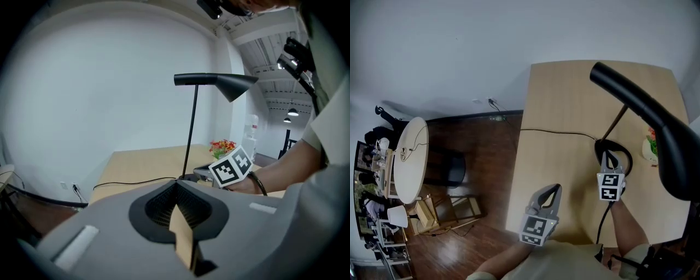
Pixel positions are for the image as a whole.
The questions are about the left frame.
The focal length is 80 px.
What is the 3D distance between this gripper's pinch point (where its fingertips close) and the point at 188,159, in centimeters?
48.9

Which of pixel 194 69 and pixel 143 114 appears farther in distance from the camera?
pixel 194 69

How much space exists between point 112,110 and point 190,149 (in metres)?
0.77

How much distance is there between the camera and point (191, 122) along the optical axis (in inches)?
11.27

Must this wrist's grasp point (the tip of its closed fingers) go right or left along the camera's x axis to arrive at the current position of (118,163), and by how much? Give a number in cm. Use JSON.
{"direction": "left", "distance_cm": 36.9}

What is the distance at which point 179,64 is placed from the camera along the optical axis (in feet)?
2.30

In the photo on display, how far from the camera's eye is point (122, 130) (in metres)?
0.61

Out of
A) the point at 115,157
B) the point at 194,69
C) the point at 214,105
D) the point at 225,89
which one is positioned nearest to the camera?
the point at 225,89

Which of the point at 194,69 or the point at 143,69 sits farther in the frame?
the point at 194,69

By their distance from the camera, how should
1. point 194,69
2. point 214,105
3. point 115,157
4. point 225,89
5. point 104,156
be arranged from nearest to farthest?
point 225,89
point 115,157
point 104,156
point 194,69
point 214,105

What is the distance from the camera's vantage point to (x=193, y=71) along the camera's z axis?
0.79 m

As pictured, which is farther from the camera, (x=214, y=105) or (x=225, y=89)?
(x=214, y=105)

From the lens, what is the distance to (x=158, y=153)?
0.65 m

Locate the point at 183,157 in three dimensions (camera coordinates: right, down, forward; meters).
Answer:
(0.058, 0.136, 0.616)

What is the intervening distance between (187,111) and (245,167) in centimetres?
79.3

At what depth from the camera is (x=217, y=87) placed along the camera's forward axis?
0.24 meters

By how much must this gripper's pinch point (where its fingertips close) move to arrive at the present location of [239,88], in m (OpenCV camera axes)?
(0.184, -0.206, 0.075)

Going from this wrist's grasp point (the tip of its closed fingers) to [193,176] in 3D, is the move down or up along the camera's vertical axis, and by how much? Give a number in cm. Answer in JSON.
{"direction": "down", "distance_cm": 12.4}

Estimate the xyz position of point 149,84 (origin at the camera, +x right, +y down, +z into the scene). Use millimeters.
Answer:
(-226, -484, 629)

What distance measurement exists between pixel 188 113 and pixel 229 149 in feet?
1.97

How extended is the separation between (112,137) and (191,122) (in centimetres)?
65.1

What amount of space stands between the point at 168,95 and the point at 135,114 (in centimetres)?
34.7

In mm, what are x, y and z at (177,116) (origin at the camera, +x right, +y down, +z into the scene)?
(22, -230, 814)

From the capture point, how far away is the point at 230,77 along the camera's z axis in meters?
0.19

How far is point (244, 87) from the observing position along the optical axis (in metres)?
0.17

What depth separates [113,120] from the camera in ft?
1.85

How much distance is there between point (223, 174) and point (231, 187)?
2.50 inches
